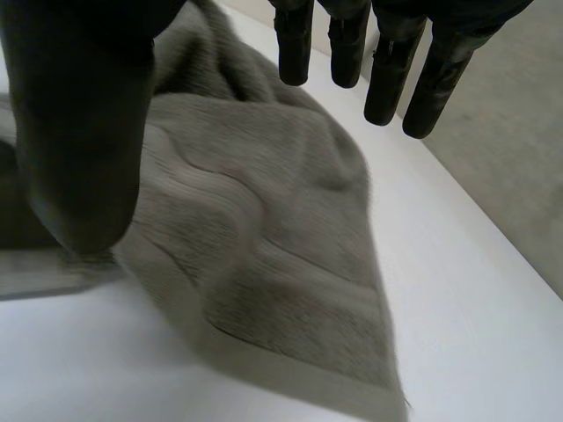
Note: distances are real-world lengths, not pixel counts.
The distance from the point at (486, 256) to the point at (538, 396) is nine inches.
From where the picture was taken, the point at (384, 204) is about seventeen inches away.
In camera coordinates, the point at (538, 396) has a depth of thirteen inches.
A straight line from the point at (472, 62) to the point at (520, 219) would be thirteen inches long.
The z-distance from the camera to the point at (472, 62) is twenty-eight inches.
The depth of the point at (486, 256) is twenty inches.
